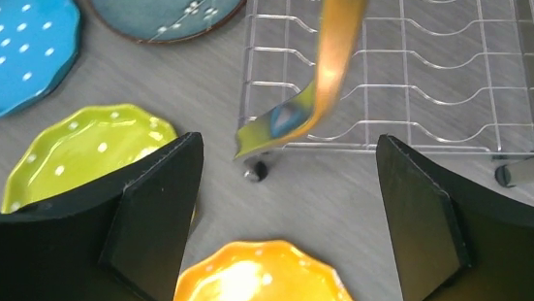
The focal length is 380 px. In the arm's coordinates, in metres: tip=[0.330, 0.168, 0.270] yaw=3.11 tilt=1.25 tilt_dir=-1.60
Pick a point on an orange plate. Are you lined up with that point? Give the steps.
Orange plate: pixel (266, 292)
Spot straight below the gripper: (299, 207)
Gap right in the image ≈ -0.032 m
Gap up in the image ≈ -0.078 m
Image right, in the arm's axes = (cos(yaw), sin(yaw)) = (cos(3.11), sin(3.11)) = (-1.000, 0.032)
Image up, in the arm's axes = (-sin(yaw), cos(yaw)) = (-0.032, -1.000)
Move = gap right × image right + gap up × image up = -0.032 × (-1.000, 0.032) + (-0.078) × (-0.032, -1.000) = (0.034, 0.077) m
New position = tip + move = (0.330, 0.168) + (0.034, 0.077) = (0.364, 0.245) m
Distance to move = √(0.034² + 0.077²) = 0.084 m
Lined up (within 0.02 m)? 0.084 ≥ 0.02, so no
